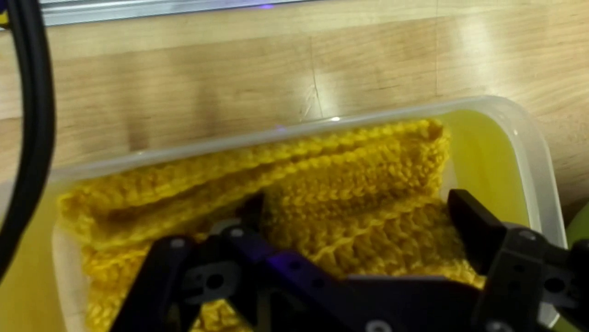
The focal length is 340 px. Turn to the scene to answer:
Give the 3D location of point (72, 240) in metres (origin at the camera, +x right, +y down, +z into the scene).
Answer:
(-0.115, 0.038, 0.174)

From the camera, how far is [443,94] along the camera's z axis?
8.93 inches

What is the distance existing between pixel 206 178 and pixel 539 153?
156 mm

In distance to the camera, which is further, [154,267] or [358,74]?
[358,74]

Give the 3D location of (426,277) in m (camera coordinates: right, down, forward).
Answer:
(0.039, 0.033, 0.100)

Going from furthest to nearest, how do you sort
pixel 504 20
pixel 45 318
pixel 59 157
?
pixel 504 20
pixel 59 157
pixel 45 318

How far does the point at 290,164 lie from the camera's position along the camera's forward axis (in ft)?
0.47

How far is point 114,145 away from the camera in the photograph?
0.18 metres

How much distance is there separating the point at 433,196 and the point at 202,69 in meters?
0.14

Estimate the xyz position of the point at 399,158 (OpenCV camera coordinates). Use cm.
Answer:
(4.8, -0.4, 15.5)

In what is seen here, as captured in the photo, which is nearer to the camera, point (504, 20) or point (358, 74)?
point (358, 74)

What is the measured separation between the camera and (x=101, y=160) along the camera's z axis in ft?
0.60

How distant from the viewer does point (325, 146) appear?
14.5cm

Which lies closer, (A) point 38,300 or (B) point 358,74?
(A) point 38,300

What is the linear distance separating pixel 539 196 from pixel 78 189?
0.679ft

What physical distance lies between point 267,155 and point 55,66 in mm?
132

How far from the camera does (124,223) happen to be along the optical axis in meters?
0.14

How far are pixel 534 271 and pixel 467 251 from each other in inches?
2.04

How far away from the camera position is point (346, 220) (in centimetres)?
14.4

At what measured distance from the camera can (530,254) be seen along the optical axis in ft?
0.35

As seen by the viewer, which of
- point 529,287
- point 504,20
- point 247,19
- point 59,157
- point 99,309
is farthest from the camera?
point 504,20

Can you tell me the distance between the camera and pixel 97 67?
184 mm

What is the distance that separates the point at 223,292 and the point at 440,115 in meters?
0.13
